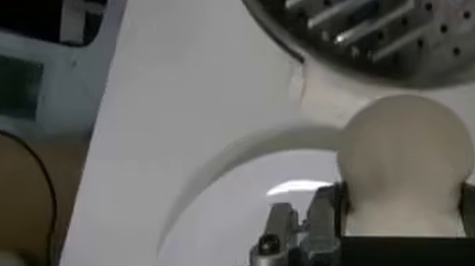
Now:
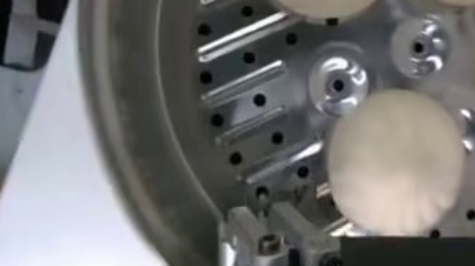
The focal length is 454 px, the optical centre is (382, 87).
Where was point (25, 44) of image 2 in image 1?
[76, 24]
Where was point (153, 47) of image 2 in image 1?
out of view
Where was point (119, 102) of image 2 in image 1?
out of view
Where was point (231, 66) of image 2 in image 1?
out of view
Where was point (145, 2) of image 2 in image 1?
out of view
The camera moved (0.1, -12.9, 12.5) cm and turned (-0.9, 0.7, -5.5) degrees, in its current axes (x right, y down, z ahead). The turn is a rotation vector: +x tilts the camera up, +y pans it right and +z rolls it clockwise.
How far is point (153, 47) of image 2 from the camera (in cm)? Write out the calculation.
Same point in image 1: out of view, so can't triangulate
Estimated depth ≈ 22.0 cm
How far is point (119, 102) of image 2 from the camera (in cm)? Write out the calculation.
Same point in image 1: out of view, so can't triangulate
Estimated depth ≈ 17.7 cm
